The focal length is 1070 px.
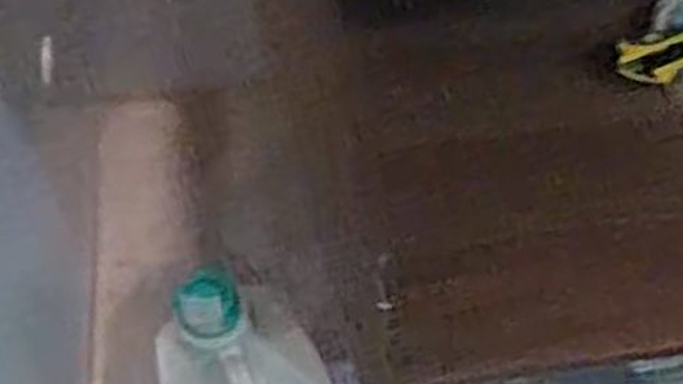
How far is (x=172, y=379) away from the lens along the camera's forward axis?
0.729 metres

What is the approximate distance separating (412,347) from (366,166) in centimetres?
15.8

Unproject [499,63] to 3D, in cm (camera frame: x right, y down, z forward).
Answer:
(12.9, -10.4, 86.4)

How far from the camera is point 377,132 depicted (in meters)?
0.900

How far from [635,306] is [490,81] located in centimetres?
22.6

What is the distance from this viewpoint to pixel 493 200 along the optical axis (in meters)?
0.888

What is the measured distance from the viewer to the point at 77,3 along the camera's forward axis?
2.891 ft

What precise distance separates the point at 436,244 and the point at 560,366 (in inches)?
5.89

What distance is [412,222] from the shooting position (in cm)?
90.4

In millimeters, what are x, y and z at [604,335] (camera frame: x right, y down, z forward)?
(224, 122, 897)

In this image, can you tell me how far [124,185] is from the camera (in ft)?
3.452

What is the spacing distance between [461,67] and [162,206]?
0.338 metres

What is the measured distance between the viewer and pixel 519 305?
903 millimetres

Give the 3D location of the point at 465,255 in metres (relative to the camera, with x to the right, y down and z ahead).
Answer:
(0.106, 0.054, 0.901)

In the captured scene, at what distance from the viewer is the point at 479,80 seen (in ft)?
2.867

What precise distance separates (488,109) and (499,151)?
0.037 metres

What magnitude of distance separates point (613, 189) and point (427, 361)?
8.39 inches

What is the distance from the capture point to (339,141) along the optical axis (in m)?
0.908
